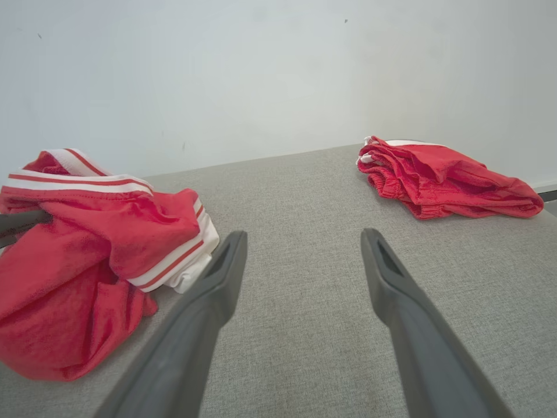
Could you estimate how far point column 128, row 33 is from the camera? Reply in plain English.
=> About 58.0 centimeters.
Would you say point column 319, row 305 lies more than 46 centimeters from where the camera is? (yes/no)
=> No
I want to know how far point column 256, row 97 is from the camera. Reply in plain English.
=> The depth is 63.8 centimeters.
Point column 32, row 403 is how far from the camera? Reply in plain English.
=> Somewhere near 19.9 centimeters.
